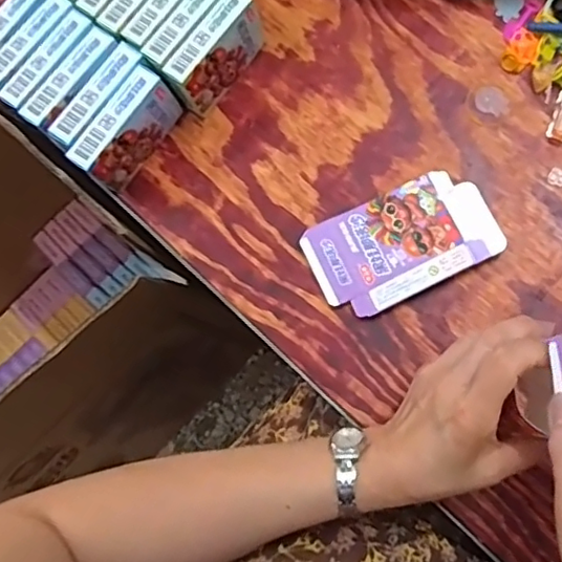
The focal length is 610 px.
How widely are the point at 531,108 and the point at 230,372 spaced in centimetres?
74.8

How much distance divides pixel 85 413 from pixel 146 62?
423 mm

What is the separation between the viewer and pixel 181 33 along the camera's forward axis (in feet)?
1.64

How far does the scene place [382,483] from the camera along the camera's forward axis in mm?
374

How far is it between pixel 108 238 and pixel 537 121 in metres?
0.71

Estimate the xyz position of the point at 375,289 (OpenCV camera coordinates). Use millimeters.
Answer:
(78, 6, 481)

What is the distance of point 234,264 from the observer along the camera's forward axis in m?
0.53

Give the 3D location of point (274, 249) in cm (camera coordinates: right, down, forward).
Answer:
(-0.2, -2.8, 52.0)

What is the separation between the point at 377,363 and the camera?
0.48 metres

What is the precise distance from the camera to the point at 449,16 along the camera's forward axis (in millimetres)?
529

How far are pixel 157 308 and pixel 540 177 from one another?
38.0 cm

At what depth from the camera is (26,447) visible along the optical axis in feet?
2.27

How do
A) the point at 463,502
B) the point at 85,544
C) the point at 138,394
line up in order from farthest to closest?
the point at 138,394 > the point at 463,502 > the point at 85,544

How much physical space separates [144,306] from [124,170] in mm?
121

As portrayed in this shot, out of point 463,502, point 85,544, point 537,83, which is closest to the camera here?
point 85,544

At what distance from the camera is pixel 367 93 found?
0.53 m

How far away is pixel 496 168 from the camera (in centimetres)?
49.3

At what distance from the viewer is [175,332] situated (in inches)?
30.47

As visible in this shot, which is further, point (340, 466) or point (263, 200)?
point (263, 200)

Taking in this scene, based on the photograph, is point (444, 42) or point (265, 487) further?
point (444, 42)

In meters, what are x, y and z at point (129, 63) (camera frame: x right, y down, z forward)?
(-0.114, -0.172, 0.504)

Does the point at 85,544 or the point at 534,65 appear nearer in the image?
the point at 85,544

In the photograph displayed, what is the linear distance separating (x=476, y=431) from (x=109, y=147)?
0.34 metres
